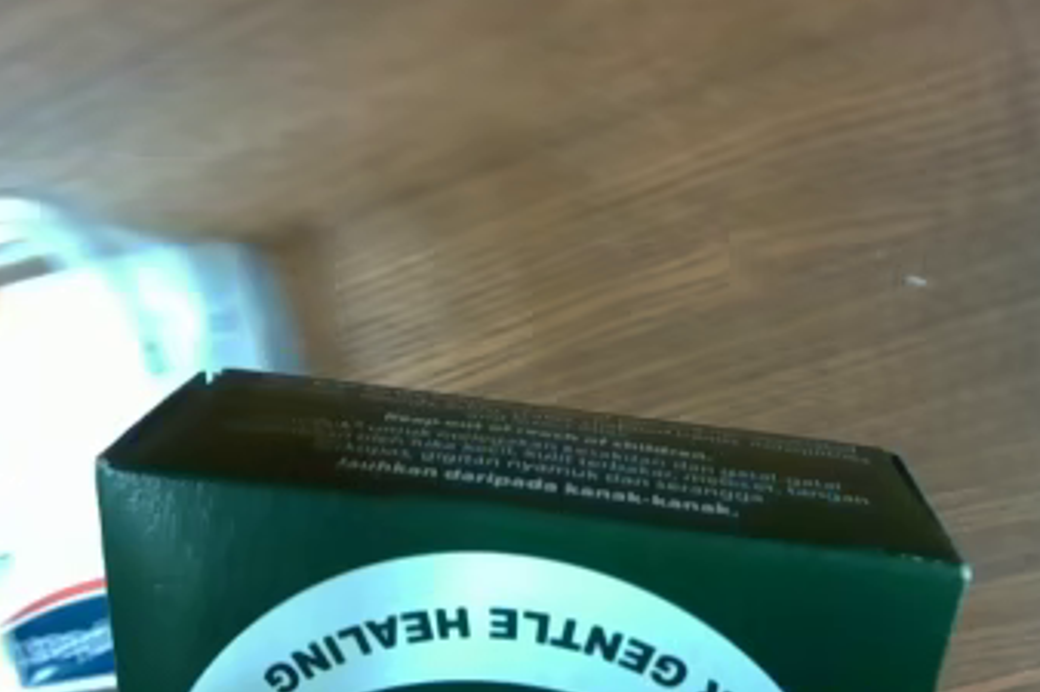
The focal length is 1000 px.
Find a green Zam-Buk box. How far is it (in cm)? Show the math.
Pixel: (527, 638)
Opposite edges: (122, 664), (940, 660)
Size in the image = sqrt((940 - 122)**2 + (664 - 660)**2) = 818 px
True size ~ 6.1 cm
Distance = focal length * true size / size in the image = 1000 * 6.1 / 818 = 7.5 cm
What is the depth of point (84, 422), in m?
0.25
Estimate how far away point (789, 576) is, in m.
0.07
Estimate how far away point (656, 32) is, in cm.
24.7
